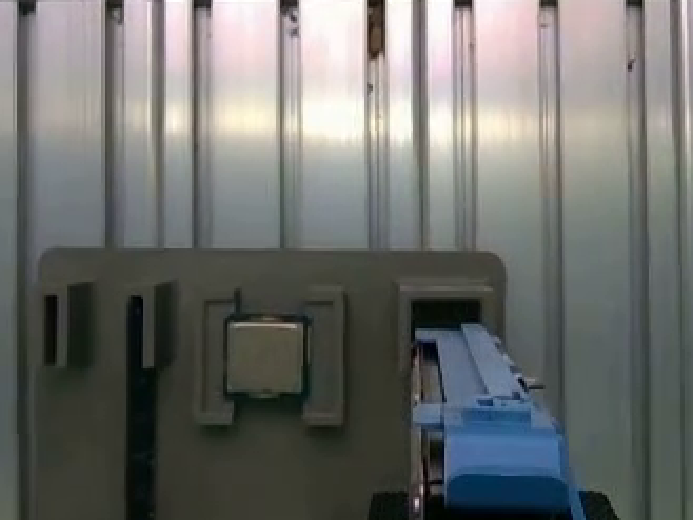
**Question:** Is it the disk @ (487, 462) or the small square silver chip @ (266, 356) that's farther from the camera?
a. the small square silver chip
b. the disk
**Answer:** a

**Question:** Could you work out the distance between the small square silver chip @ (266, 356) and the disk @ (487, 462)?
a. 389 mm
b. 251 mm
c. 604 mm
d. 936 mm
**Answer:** b

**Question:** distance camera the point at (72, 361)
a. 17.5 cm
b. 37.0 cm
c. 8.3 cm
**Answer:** b

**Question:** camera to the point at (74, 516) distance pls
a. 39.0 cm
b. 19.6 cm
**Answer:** a

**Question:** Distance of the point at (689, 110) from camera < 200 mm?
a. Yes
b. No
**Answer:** b

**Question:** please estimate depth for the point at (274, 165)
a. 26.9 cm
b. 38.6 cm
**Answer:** b

